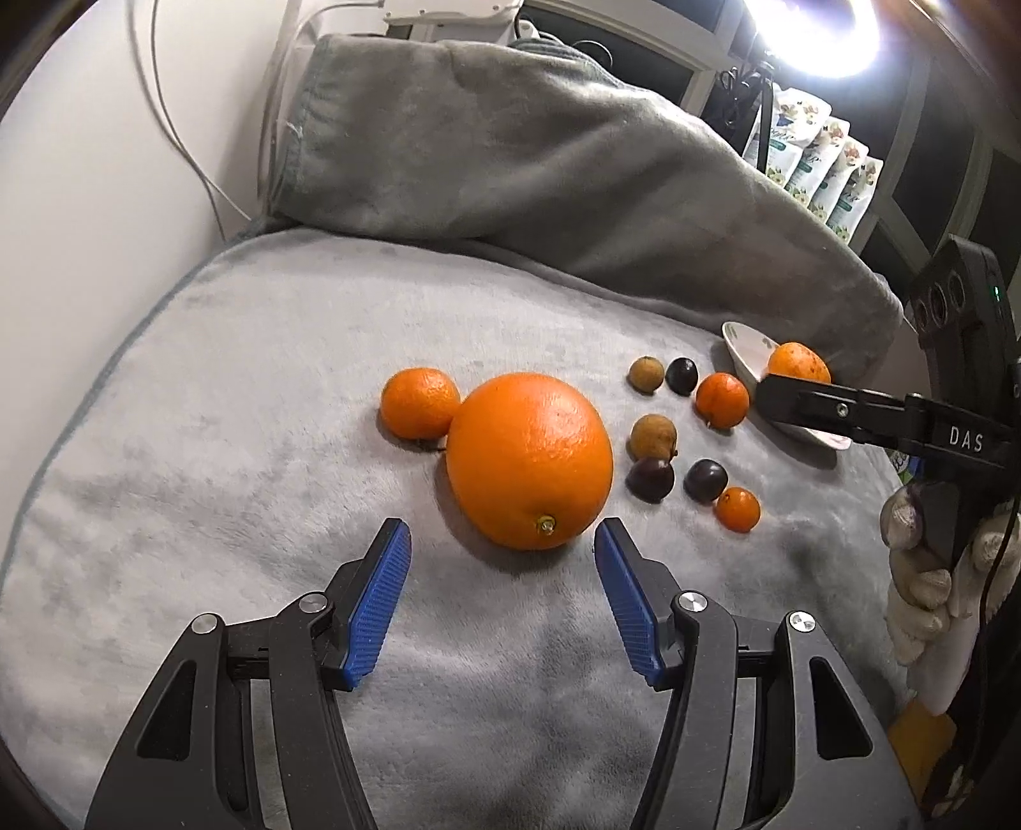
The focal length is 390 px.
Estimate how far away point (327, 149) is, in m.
0.235
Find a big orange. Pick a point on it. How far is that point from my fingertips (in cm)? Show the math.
Where the fingertips would meet: pixel (502, 526), depth ≈ 13.1 cm
Big orange: pixel (529, 453), depth ≈ 12.2 cm
Forward = object depth - fingertip depth = 12.2 - 13.1 = -0.9 cm
Right of the fingertips ≈ 0.9 cm
Down from the fingertips ≈ -2.6 cm
Total distance = √(forward² + right² + down²) = √((-0.9)² + 0.9² + (-2.6)²) = 2.9 cm
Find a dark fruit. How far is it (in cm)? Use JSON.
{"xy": [707, 477], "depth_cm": 19.4}
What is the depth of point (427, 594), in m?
0.126
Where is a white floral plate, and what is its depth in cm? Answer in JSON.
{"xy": [750, 347], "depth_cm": 35.8}
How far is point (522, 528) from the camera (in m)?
0.126
